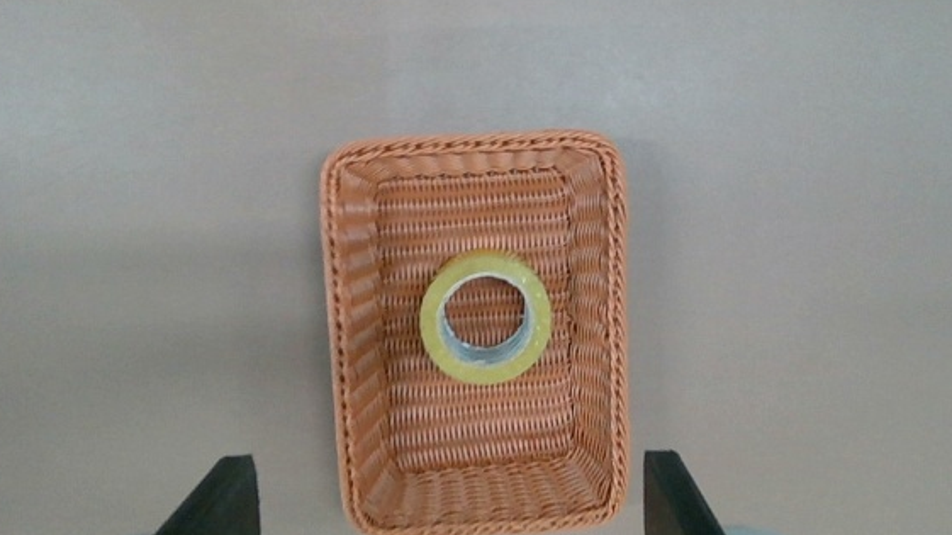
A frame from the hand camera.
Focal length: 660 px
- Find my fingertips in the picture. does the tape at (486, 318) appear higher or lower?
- Higher
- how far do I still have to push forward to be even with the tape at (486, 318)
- 43.2 cm
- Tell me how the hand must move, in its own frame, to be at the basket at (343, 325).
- Left by 10.9 cm, down by 6.5 cm, forward by 37.1 cm
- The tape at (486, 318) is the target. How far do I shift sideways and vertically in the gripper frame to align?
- Right by 0.7 cm, down by 7.6 cm
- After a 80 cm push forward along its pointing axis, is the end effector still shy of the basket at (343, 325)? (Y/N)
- N
